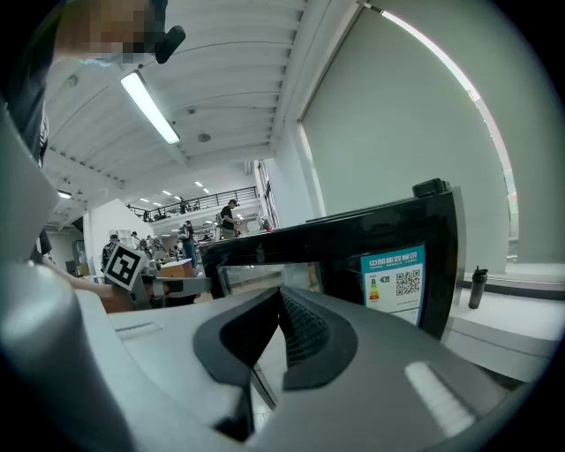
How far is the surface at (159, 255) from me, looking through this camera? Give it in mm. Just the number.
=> 2971
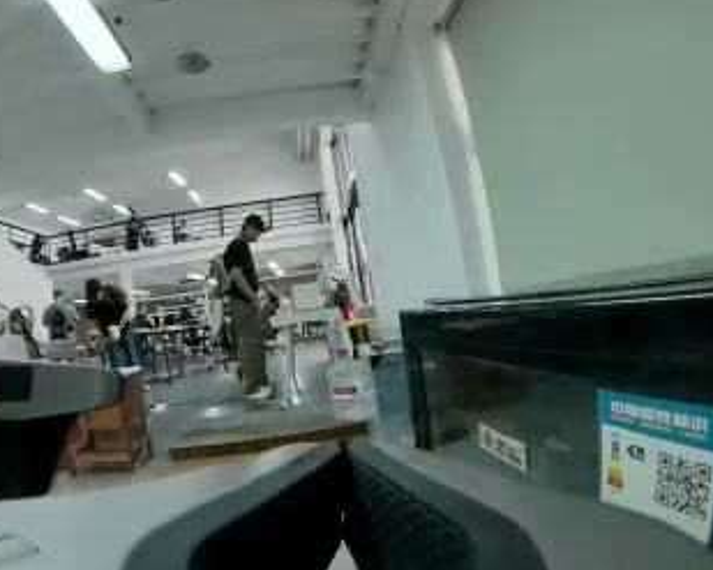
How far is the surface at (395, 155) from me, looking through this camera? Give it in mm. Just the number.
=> 2452
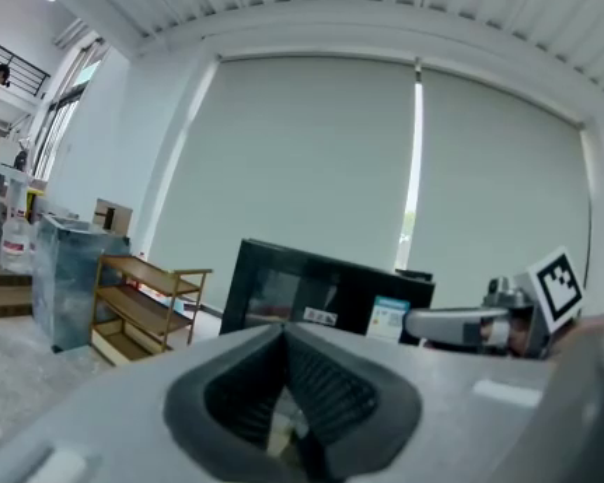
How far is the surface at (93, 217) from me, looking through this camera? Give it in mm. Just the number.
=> 1353
